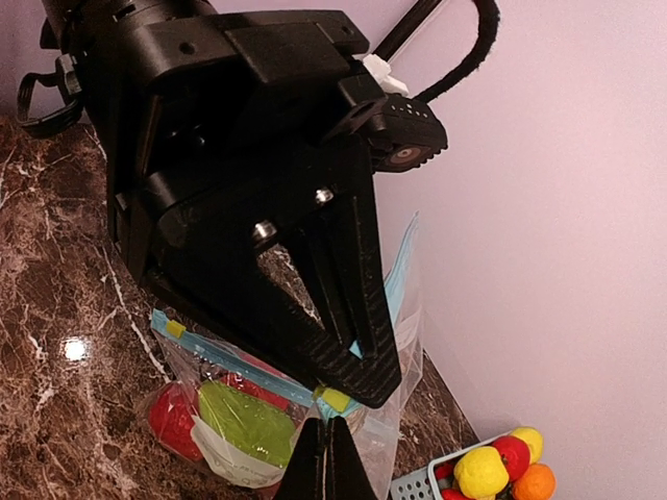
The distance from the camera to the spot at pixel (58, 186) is 38 cm.
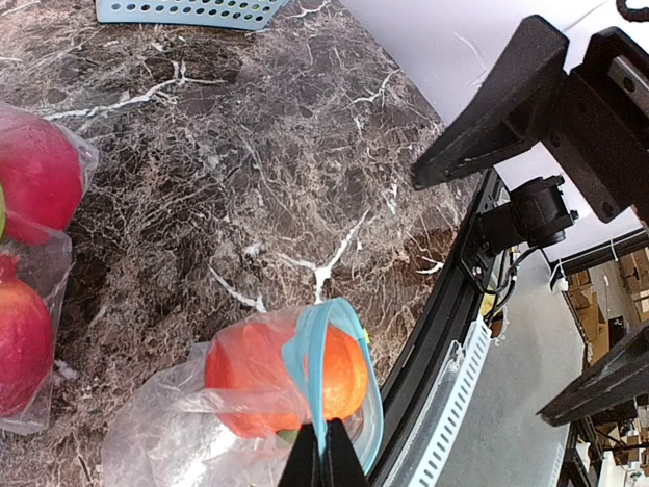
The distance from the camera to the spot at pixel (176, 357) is 21 cm.
